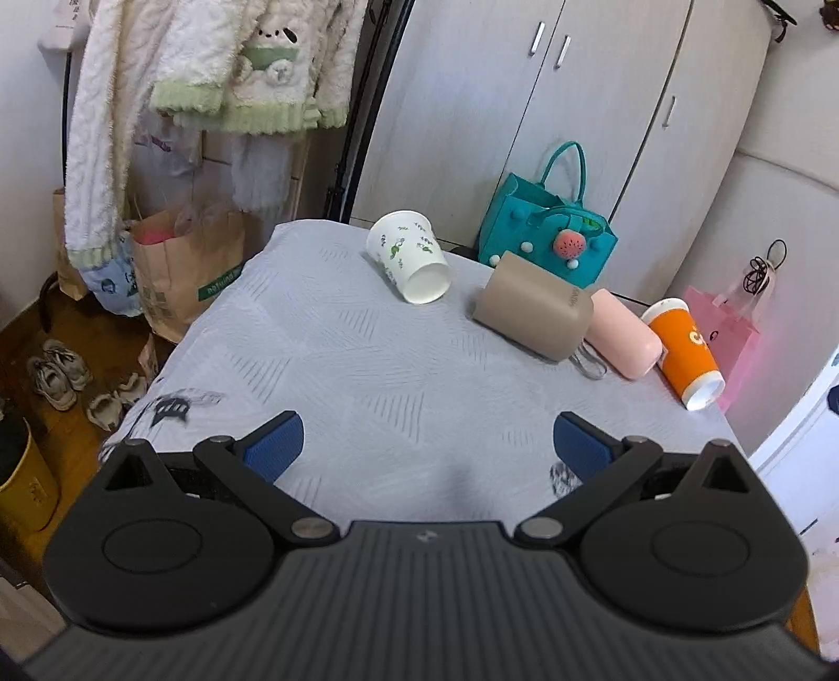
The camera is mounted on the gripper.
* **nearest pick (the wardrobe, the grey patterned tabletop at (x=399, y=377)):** The grey patterned tabletop.
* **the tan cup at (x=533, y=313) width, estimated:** 2.8 inches.
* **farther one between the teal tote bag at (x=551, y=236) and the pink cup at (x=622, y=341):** The teal tote bag.
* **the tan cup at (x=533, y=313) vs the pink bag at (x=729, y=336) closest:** The tan cup.
